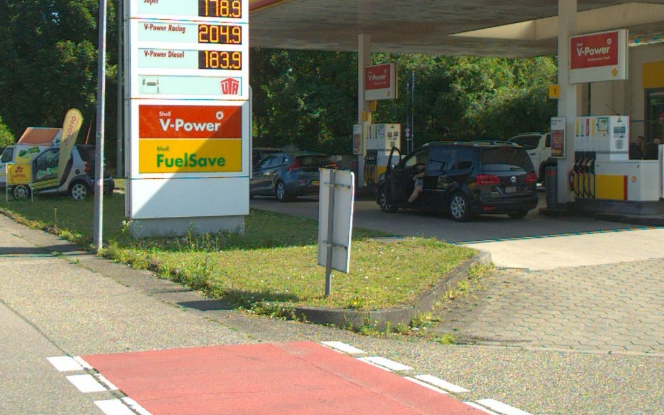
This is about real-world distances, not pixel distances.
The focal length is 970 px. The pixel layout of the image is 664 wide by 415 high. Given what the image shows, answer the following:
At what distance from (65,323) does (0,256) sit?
252 inches

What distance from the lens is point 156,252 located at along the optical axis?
14.0 meters

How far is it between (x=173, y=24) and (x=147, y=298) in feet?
19.9

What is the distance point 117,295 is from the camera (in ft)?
35.0

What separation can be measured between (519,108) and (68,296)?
1311 inches

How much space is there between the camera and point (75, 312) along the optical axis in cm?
962

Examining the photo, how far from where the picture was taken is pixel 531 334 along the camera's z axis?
974 centimetres

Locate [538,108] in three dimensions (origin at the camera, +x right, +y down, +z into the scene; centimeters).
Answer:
(865, -398, 4131)

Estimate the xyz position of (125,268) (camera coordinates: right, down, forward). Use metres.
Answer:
(-2.79, 0.79, 13.02)

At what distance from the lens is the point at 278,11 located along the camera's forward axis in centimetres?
2450

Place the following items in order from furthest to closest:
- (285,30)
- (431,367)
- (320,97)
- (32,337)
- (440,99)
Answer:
(320,97)
(440,99)
(285,30)
(32,337)
(431,367)

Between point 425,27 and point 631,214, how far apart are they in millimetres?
10372

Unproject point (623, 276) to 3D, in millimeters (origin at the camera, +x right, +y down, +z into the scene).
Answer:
(3803, 858, 13067)

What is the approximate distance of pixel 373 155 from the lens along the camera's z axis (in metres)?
29.2

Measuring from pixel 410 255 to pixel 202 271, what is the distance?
380 centimetres

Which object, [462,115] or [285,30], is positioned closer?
[285,30]

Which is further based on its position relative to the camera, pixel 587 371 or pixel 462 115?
pixel 462 115

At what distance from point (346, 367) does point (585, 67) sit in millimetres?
15692

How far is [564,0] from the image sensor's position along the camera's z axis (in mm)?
22007

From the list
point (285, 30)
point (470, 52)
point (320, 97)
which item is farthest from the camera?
point (320, 97)

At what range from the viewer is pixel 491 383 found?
705 centimetres

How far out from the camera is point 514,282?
12557mm

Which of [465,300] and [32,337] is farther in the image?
[465,300]
